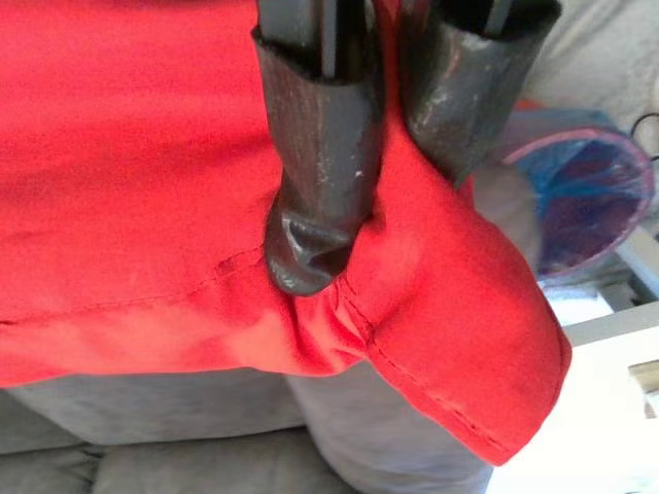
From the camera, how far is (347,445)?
0.525 m

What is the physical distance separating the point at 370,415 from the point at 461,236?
0.406 meters

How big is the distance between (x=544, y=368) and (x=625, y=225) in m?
0.700

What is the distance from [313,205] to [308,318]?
0.051 m

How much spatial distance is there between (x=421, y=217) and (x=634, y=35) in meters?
0.890

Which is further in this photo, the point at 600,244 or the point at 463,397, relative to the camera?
the point at 600,244

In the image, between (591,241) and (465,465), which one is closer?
(465,465)

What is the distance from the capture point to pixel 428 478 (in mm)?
535

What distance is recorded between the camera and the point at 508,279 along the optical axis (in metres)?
0.069

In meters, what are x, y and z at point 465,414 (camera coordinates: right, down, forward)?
(0.023, 0.029, 0.071)

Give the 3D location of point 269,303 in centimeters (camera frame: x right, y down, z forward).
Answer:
(-1.7, 1.4, 10.8)

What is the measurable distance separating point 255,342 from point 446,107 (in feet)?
0.284

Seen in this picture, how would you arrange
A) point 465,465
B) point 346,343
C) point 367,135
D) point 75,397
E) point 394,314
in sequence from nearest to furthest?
point 367,135
point 394,314
point 346,343
point 465,465
point 75,397

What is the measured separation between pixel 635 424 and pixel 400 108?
104.5 cm

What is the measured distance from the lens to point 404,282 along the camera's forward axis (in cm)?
7.2

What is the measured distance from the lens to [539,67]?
0.725 m

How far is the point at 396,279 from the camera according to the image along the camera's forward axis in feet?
0.236

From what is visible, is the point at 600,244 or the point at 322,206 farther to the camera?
the point at 600,244

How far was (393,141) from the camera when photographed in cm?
5.9

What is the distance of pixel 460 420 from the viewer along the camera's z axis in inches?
2.83

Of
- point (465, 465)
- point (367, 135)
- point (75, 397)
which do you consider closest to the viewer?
point (367, 135)

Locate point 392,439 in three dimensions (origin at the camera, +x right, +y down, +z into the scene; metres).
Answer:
(0.068, 0.215, 0.458)

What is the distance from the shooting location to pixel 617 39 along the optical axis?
69.8cm
